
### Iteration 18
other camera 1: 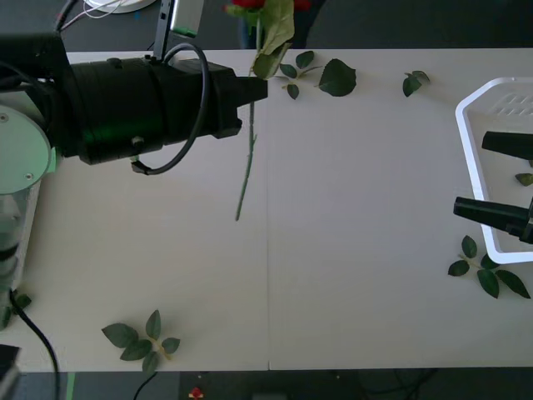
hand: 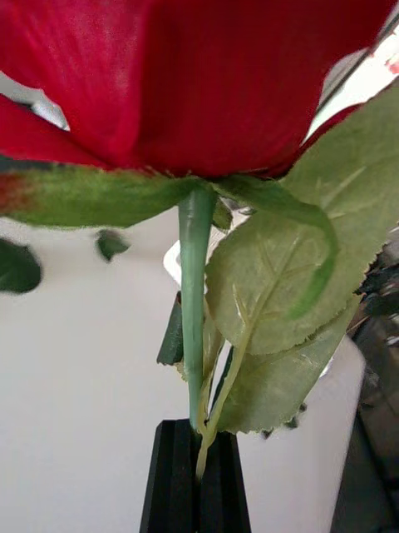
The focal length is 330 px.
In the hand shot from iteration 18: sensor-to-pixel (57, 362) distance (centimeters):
44.1

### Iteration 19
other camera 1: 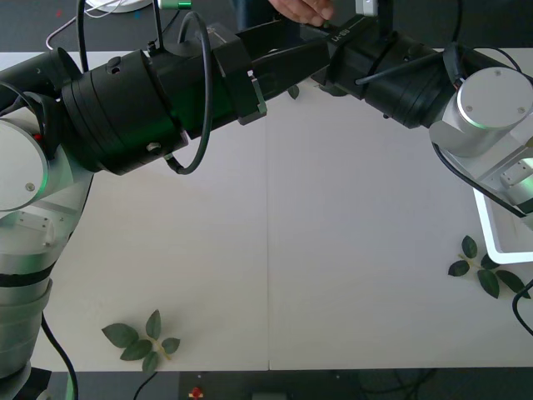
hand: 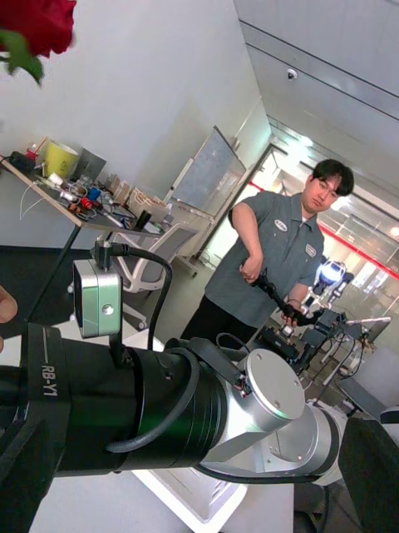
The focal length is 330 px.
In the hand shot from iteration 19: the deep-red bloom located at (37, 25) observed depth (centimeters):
13.9
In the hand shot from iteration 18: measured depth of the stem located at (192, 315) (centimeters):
8.4
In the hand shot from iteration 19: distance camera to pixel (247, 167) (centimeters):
556.8
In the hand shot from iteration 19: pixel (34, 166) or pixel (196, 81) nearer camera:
pixel (34, 166)
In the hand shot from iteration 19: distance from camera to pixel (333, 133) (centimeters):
437.6
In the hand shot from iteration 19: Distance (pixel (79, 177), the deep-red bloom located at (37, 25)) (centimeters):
268.8
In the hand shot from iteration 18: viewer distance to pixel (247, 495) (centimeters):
47.7
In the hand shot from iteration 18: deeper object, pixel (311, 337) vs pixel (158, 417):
pixel (158, 417)
